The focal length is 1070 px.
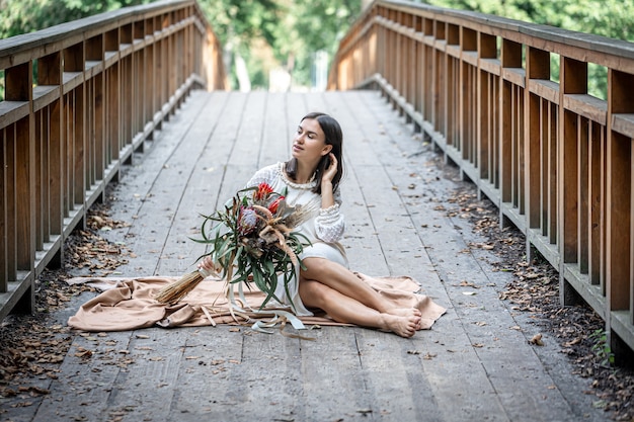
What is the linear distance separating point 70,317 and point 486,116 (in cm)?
357

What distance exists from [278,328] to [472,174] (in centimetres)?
327

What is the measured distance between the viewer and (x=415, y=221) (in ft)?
22.8

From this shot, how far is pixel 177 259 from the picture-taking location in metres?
6.04

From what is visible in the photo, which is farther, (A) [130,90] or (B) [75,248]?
(A) [130,90]

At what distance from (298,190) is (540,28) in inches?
58.1

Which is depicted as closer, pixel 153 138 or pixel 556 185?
pixel 556 185

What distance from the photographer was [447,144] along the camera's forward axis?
8766 mm

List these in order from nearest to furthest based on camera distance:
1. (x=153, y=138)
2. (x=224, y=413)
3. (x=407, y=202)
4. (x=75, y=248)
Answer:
(x=224, y=413)
(x=75, y=248)
(x=407, y=202)
(x=153, y=138)

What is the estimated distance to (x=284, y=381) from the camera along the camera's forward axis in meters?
4.08

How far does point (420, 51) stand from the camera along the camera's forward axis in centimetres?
1048

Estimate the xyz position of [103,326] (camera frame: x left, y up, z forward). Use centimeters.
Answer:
(94, -51, 473)

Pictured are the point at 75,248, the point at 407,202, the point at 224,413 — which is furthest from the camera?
the point at 407,202

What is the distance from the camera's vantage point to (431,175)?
8.40m

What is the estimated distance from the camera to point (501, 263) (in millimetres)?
5883

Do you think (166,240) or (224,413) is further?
(166,240)

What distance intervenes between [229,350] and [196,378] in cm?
38

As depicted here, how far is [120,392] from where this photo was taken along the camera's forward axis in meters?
3.94

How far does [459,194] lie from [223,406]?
4.17 m

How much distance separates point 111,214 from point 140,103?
2357mm

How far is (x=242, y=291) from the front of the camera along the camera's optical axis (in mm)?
5012

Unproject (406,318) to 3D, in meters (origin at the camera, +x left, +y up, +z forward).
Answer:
(-0.39, -0.47, 4.65)

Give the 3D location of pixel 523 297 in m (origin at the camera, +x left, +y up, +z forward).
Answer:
(-1.01, -0.42, 5.24)
